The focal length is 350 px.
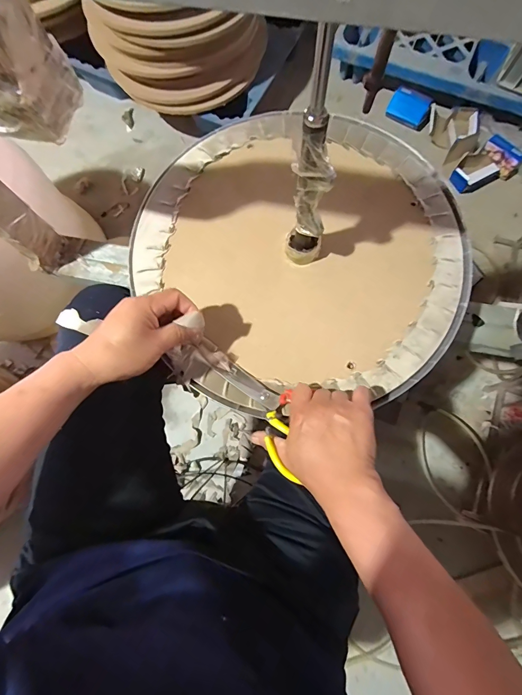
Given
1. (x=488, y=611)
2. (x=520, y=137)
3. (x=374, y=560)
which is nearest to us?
(x=374, y=560)

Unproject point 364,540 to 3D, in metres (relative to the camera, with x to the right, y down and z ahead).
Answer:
(0.092, 0.173, 0.313)

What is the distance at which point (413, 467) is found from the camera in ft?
3.09

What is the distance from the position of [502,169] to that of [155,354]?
4.351 feet

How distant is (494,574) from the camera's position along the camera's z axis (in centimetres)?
88.3

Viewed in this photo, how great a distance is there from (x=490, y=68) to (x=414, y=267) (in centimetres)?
123.4

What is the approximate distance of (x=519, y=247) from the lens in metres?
1.08

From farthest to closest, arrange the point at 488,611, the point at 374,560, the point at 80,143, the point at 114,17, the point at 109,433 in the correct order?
the point at 80,143, the point at 114,17, the point at 488,611, the point at 109,433, the point at 374,560

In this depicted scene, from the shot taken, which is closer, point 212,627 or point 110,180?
point 212,627

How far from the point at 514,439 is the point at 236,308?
0.82 meters

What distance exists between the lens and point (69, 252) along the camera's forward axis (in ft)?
2.32

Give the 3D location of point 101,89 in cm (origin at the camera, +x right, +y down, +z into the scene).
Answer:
(-57.5, -93.5, 126.6)

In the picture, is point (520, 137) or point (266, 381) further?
point (520, 137)

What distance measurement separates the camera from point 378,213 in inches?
20.43

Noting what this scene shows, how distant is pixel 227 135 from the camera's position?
0.56m

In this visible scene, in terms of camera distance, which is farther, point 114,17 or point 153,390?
point 114,17

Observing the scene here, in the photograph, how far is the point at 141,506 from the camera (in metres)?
0.44

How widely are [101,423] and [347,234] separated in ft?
1.46

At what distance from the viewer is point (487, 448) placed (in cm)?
92.1

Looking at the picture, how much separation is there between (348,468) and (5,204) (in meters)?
0.63

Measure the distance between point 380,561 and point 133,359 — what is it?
0.30m

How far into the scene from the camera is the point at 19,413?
32.3 centimetres

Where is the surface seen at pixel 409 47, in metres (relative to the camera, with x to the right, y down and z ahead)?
(0.491, -0.993, 1.157)
